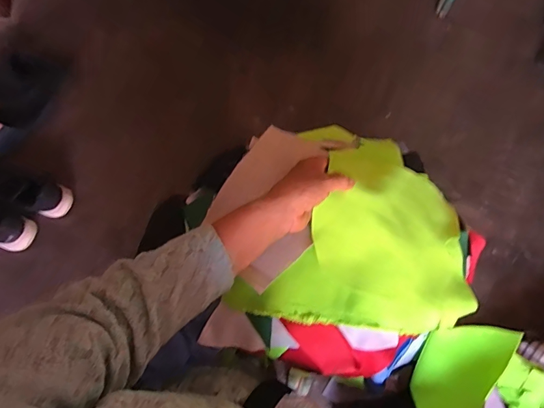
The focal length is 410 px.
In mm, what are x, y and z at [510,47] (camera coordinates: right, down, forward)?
(693, -452, 1194)

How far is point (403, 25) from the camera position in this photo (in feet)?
4.18

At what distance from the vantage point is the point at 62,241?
105.1 centimetres

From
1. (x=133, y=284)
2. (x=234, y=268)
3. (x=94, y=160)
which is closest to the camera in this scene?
(x=133, y=284)

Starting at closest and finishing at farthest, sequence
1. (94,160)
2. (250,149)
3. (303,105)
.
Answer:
(250,149), (94,160), (303,105)

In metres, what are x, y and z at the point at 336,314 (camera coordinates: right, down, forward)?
(0.075, 0.128, 0.469)

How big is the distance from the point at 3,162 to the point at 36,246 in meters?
0.25

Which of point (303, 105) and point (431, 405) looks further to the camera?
point (303, 105)

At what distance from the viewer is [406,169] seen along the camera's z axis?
0.54 meters

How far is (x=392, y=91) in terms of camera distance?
3.878ft

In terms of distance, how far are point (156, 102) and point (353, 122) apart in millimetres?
566

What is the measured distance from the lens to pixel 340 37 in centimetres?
128.7

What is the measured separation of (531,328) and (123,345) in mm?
929

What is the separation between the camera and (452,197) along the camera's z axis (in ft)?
3.45

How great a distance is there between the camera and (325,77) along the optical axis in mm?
1230

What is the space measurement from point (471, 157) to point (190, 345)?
0.90 m

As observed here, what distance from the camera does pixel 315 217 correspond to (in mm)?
483

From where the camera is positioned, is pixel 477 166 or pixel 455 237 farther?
pixel 477 166

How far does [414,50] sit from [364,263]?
0.98 metres

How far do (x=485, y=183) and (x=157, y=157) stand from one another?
881mm

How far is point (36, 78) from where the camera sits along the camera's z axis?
1200 mm

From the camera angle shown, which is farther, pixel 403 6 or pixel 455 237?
pixel 403 6

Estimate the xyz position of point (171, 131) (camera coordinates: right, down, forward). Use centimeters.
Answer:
(-29.1, -20.9, 119.8)
